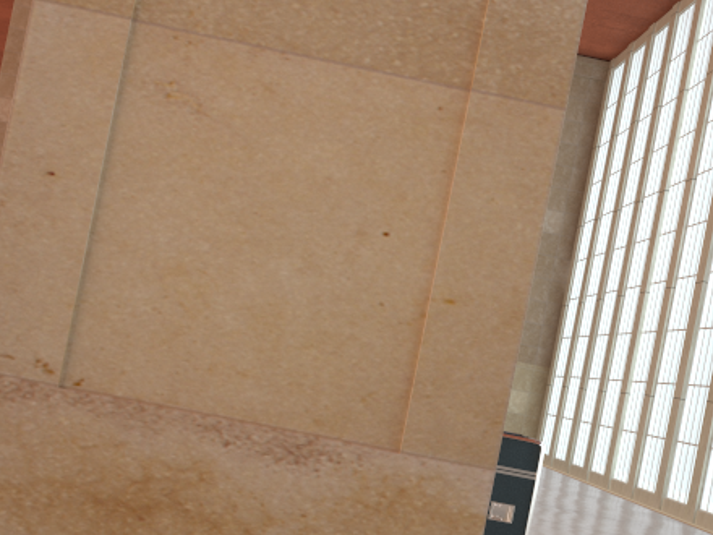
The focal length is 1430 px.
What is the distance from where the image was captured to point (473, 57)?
8155 mm

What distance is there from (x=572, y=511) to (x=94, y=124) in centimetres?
2148

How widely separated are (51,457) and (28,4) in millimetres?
56892

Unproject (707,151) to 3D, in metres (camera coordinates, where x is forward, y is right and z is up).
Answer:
(45.05, 10.95, 3.60)

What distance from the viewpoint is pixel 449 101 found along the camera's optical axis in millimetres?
8133

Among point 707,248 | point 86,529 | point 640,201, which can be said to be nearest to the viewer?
point 86,529

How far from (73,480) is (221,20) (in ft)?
8.79

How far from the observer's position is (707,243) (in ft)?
139

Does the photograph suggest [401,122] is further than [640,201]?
No

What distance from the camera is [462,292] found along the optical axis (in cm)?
804

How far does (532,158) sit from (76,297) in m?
2.66

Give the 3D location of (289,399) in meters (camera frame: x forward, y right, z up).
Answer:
(7.97, -0.38, -0.74)

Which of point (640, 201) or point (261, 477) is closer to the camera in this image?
point (261, 477)

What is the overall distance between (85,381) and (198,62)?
1882 millimetres

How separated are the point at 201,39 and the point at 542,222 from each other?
2159 millimetres

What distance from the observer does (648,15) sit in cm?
5518

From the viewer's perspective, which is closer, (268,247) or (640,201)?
(268,247)

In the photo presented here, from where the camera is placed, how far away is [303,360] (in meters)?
7.99

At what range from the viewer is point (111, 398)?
7891mm

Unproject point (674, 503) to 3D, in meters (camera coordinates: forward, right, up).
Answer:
(40.37, 9.04, -6.69)

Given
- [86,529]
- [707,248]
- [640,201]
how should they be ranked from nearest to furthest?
[86,529] < [707,248] < [640,201]

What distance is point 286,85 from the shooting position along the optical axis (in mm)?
8083

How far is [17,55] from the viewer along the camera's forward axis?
61.9m
